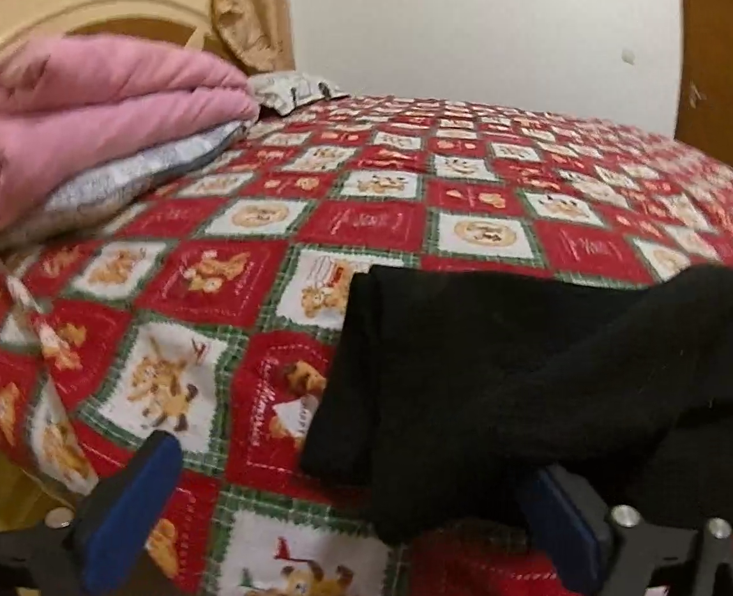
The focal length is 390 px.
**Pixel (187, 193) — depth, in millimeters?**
About 409 millimeters.

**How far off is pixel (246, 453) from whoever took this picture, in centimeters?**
About 16.6 centimeters.

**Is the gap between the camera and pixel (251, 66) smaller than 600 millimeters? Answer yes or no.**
No.

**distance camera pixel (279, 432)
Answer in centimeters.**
About 17.1 centimeters.

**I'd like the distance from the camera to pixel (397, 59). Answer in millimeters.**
About 1979 millimeters.

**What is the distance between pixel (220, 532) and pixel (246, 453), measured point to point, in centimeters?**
About 4.0 centimeters.

